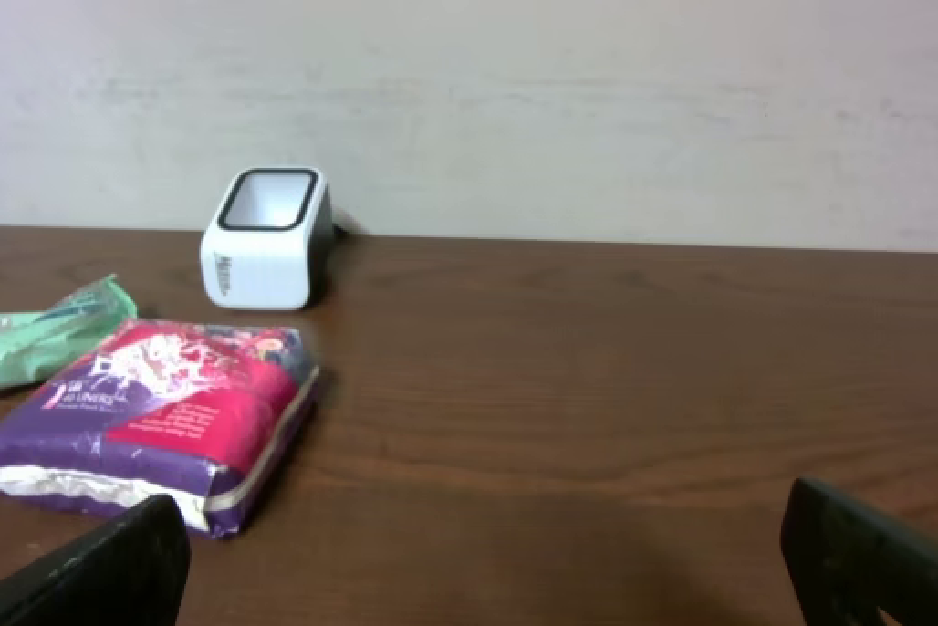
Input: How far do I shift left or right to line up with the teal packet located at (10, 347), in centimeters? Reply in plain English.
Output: The lateral offset of the teal packet located at (10, 347) from the gripper fingertips is 30.4 centimeters left.
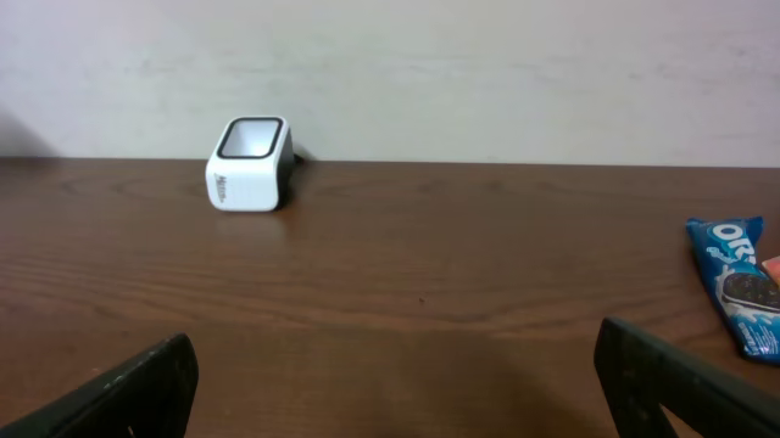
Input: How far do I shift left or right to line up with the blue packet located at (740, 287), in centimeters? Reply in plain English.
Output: The lateral offset of the blue packet located at (740, 287) from the gripper fingertips is 28.4 centimeters right.
